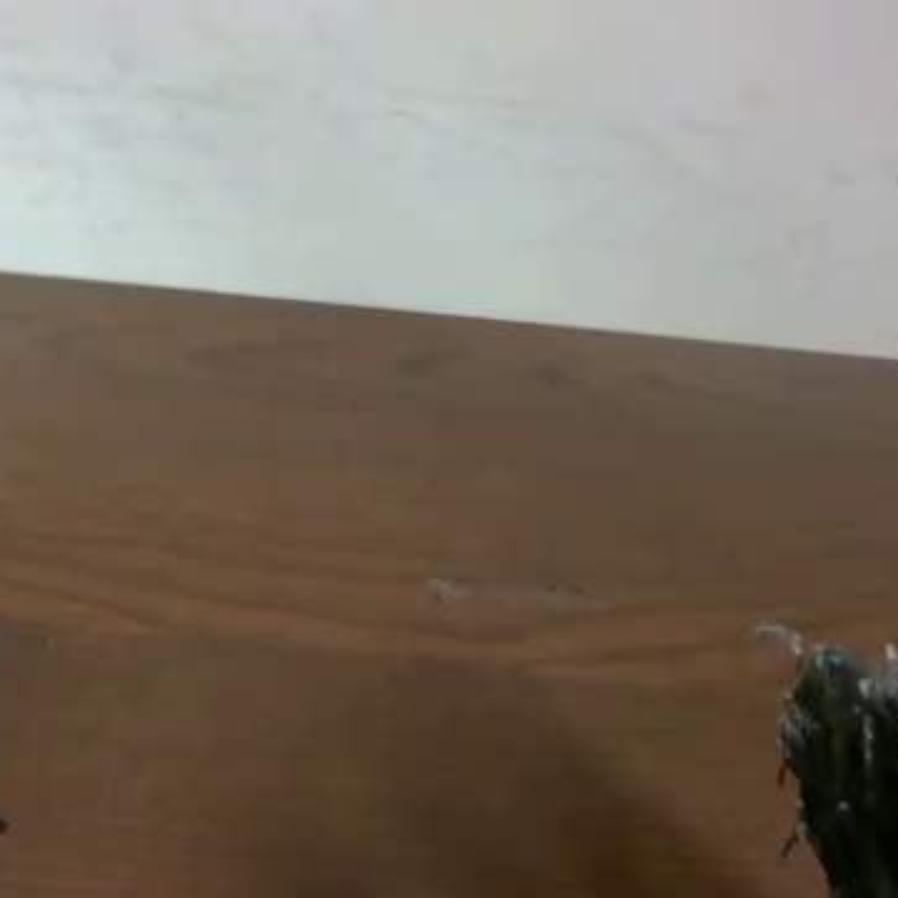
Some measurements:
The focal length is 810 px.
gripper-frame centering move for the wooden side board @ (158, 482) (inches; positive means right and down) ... [-4, 5]
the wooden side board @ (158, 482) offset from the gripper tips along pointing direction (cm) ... 29
